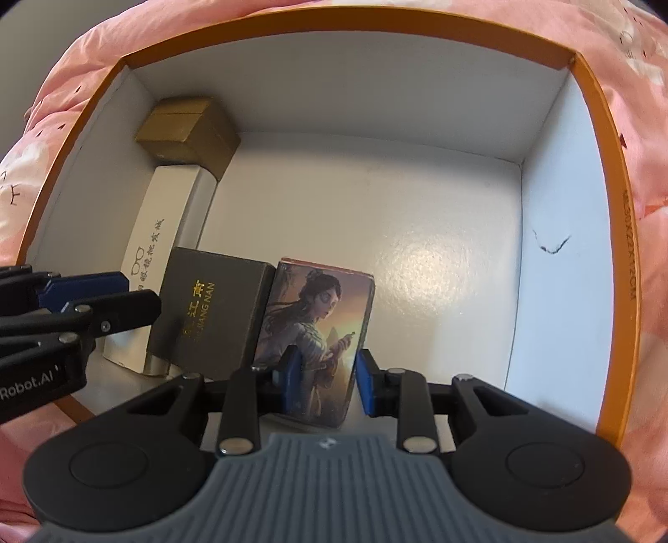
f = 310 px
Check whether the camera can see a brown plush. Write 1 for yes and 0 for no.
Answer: 0
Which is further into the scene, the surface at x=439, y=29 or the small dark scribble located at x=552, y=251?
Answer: small dark scribble located at x=552, y=251
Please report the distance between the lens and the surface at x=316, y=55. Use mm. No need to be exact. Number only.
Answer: 149
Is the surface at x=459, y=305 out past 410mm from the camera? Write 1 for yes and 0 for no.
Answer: 0
